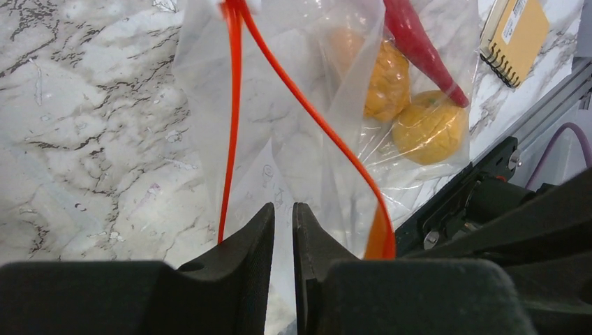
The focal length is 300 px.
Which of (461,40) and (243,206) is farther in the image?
(461,40)

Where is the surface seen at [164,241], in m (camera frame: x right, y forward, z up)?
(-0.086, 0.193, -0.045)

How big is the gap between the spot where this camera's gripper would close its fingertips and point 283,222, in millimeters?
97

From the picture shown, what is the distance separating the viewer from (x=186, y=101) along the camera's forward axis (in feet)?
0.562

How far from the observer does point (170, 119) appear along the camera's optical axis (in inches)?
6.70

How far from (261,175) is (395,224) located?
186 mm

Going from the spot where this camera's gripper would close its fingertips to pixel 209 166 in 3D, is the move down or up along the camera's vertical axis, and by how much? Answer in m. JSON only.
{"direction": "up", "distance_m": 0.022}

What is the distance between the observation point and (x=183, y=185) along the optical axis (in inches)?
7.40

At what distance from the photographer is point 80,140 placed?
0.494 feet

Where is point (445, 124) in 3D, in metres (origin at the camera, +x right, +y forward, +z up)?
(0.126, 0.259, 0.040)

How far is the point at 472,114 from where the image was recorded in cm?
34.2

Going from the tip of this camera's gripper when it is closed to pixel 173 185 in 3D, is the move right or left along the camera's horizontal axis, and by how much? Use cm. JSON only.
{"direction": "left", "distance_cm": 6.9}

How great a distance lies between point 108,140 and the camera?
0.157m

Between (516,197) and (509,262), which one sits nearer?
(509,262)

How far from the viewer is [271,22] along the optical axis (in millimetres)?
183

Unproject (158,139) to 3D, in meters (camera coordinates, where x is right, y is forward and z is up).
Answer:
(-0.080, 0.170, 0.018)

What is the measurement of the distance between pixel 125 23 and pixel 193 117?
56 millimetres

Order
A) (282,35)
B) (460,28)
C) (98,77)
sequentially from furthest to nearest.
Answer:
(460,28) → (282,35) → (98,77)

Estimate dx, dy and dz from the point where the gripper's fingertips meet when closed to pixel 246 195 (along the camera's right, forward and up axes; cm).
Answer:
(-3.0, 6.6, 0.1)

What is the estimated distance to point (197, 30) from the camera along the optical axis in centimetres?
16.2

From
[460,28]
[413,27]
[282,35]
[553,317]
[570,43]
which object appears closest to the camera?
[553,317]

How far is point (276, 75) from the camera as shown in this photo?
0.642ft

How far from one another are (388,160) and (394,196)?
0.048 metres

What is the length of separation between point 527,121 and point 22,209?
0.546m

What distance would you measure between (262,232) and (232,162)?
0.349 ft

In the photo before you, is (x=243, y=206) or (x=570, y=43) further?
(x=570, y=43)

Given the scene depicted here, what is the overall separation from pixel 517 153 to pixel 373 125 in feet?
0.991
